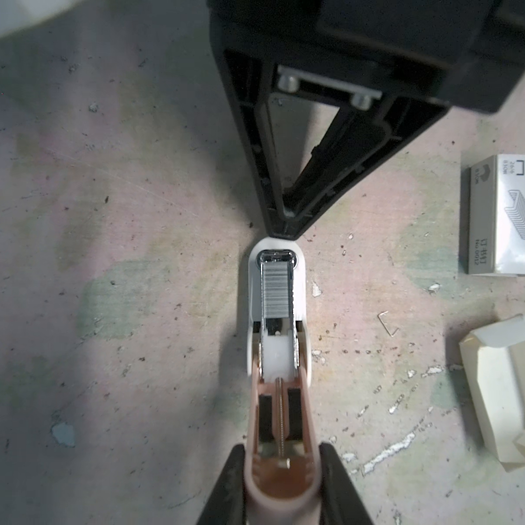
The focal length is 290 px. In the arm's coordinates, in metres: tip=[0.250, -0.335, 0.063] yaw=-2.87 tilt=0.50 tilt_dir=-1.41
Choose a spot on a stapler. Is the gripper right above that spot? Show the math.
Stapler: pixel (276, 358)
Going straight down, the gripper lands at: (278, 456)
Offset right in the picture ≈ 0.001 m
Offset up in the picture ≈ 0.023 m
Picture right, in the arm's axes = (cos(yaw), sin(yaw)) = (cos(-2.87), sin(-2.87)) = (-0.963, -0.268)
Picture up, in the arm's axes = (-sin(yaw), cos(yaw)) = (0.268, -0.963)
Move = offset right × picture right + offset up × picture up = 0.001 × (-0.963, -0.268) + 0.023 × (0.268, -0.963) = (0.005, -0.022) m
New position = tip + move = (0.250, -0.335) + (0.005, -0.022) = (0.255, -0.357) m
Distance to move = √(0.005² + (-0.022)²) = 0.023 m
Lined up (within 0.02 m)? 0.023 ≥ 0.02, so no
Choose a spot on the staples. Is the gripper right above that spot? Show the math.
Staples: pixel (276, 291)
Going straight down, the gripper lands at: (278, 456)
Offset right in the picture ≈ 0.001 m
Offset up in the picture ≈ 0.049 m
Picture right, in the arm's axes = (cos(yaw), sin(yaw)) = (cos(-2.87), sin(-2.87)) = (-0.963, -0.268)
Picture up, in the arm's axes = (-sin(yaw), cos(yaw)) = (0.268, -0.963)
Move = offset right × picture right + offset up × picture up = 0.001 × (-0.963, -0.268) + 0.049 × (0.268, -0.963) = (0.012, -0.047) m
New position = tip + move = (0.250, -0.335) + (0.012, -0.047) = (0.262, -0.382) m
Distance to move = √(0.012² + (-0.047)²) = 0.049 m
Lined up (within 0.02 m)? 0.049 ≥ 0.02, so no
